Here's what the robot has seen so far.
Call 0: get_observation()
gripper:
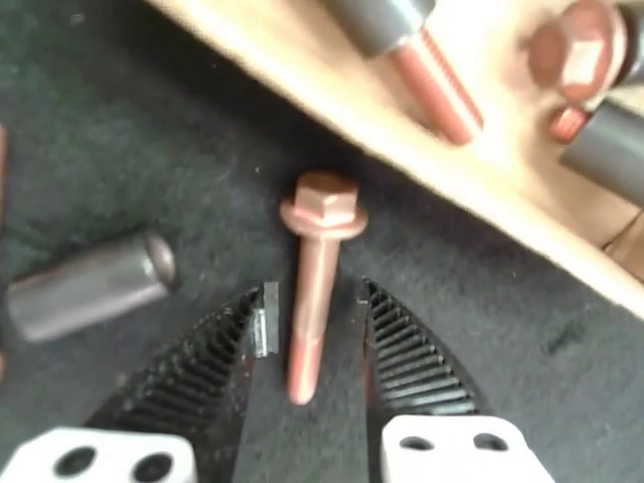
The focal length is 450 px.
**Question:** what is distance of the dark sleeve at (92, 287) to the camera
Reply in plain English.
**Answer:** Around 11.8 cm.

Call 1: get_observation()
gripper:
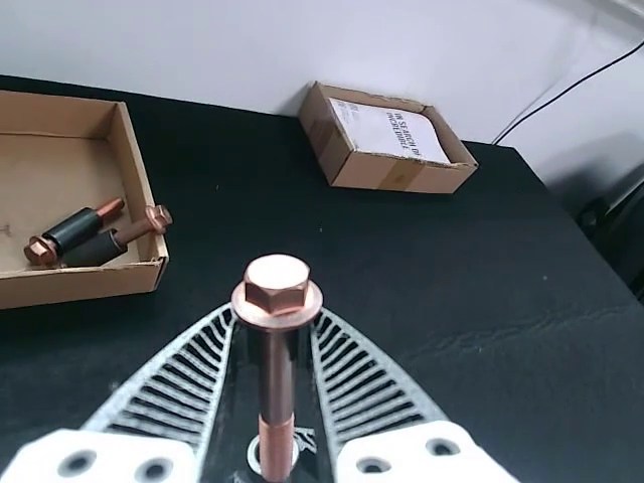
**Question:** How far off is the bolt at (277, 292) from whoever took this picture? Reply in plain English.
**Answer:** 11.2 cm.

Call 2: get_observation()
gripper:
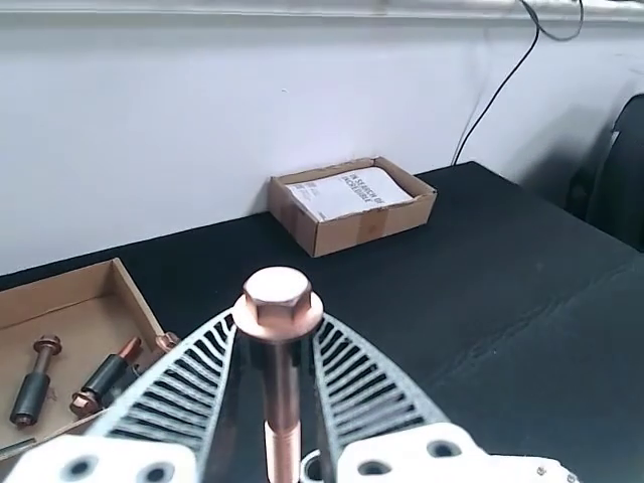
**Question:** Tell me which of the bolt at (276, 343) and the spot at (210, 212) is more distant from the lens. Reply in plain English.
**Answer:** My answer is the spot at (210, 212).

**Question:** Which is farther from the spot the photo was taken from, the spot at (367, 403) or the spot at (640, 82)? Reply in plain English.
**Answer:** The spot at (640, 82) sits farther back.

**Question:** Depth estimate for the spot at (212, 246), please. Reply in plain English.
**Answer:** 50.9 cm from the camera.

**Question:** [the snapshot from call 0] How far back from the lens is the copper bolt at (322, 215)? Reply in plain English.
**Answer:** The camera is 11.4 cm from the copper bolt at (322, 215).

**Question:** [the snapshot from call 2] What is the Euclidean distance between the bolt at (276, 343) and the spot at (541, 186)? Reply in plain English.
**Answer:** Close to 105.3 cm.

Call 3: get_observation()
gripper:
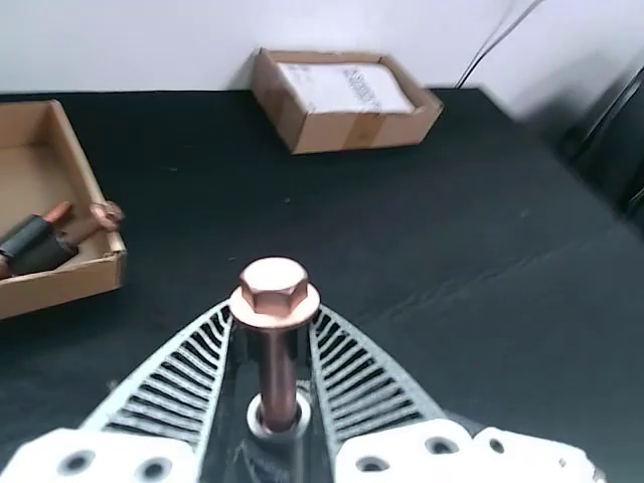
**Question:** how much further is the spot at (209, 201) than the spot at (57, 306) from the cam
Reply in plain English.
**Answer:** Looks like 9.6 cm.

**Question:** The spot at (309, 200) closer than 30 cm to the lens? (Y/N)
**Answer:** N

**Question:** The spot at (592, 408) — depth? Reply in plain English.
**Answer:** The camera is 35.7 cm from the spot at (592, 408).

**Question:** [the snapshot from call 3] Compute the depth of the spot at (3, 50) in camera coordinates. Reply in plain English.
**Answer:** About 35.1 cm.

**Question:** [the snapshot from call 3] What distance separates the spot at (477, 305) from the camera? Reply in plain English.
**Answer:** Approximately 39.2 cm.

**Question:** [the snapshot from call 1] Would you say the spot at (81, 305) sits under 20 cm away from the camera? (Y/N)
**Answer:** N

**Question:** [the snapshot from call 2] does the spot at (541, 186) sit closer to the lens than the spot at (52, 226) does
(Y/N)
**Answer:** N

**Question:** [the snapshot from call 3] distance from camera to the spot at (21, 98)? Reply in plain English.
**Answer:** Depth: 37.9 cm.

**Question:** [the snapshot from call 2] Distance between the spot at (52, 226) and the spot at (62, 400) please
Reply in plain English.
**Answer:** Just about 17.9 cm.

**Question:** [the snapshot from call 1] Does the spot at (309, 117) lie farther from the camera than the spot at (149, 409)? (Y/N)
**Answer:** Y

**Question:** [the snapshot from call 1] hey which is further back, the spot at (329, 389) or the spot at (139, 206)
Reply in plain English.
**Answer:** Looks like the spot at (139, 206).

